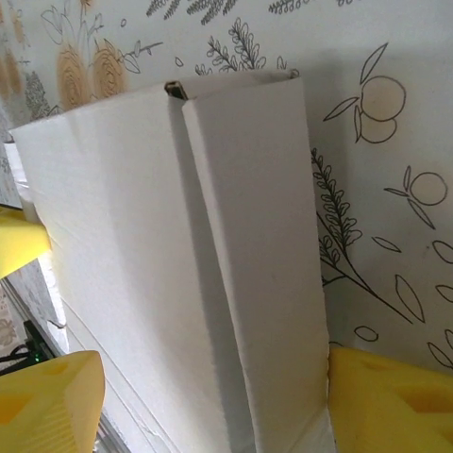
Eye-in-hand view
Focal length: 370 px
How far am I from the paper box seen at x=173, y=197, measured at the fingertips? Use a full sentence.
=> The paper box seen at x=173, y=197 sits 4.8 centimeters from the gripper's fingertips.
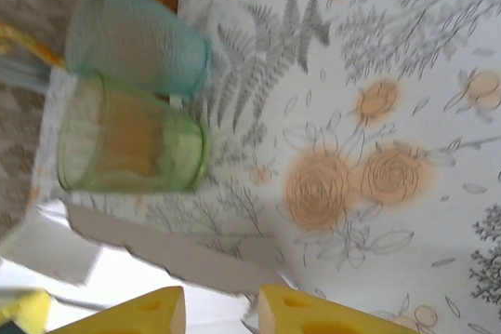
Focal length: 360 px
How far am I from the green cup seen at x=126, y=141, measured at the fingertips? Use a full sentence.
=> The green cup seen at x=126, y=141 sits 15.2 centimeters from the gripper's fingertips.
